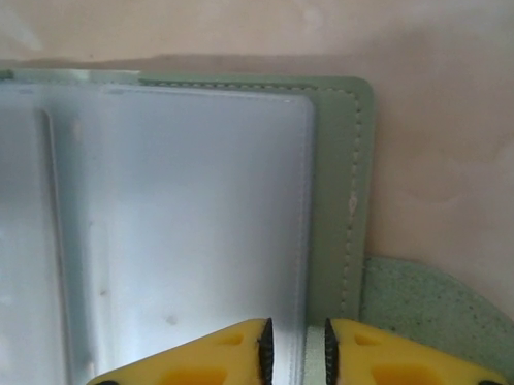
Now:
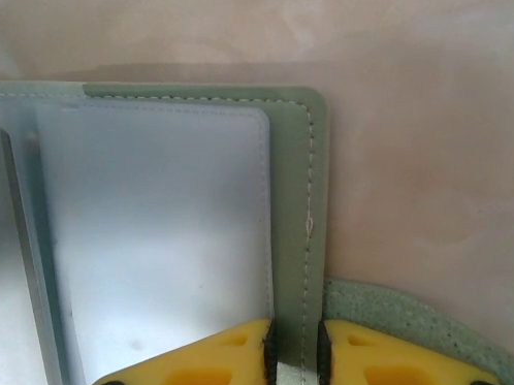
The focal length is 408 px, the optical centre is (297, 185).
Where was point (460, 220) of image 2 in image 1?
[446, 182]
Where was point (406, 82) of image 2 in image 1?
[401, 58]
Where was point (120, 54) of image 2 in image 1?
[140, 28]
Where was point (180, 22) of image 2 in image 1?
[199, 0]
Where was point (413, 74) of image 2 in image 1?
[408, 52]
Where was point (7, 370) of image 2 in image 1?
[13, 331]
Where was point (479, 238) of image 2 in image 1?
[462, 199]
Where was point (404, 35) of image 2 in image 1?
[401, 17]
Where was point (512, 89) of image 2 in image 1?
[493, 66]
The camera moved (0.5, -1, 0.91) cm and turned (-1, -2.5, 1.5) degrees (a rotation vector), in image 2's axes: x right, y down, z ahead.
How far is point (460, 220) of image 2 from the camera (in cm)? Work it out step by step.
Same point in image 1: (446, 182)
Lens distortion: small
With the camera's turn undone = (446, 182) rotated by (1, 2.5, -1.5) degrees = (466, 171)
Disparity in y = 171 - 220 = -49 px
Pixels from centre = 171 - 185 = -14 px
Depth = (focal length * move down - pixels from centre * move ahead) / disparity = (408 * (-1) - (-14) * 0.91) / (-49) = (-408 - (-12.74)) / (-49) = -395.26 / (-49) = 8.1 cm
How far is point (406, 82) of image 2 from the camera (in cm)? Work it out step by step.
Same point in image 1: (401, 58)
Lens distortion: small
With the camera's turn undone = (401, 58) rotated by (1, 2.5, -1.5) degrees = (417, 46)
Disparity in y = 46 - 82 = -36 px
Pixels from centre = 46 - 185 = -139 px
Depth = (focal length * move down - pixels from centre * move ahead) / disparity = (408 * (-1) - (-139) * 0.91) / (-36) = (-408 - (-126.49)) / (-36) = -281.51 / (-36) = 7.8 cm
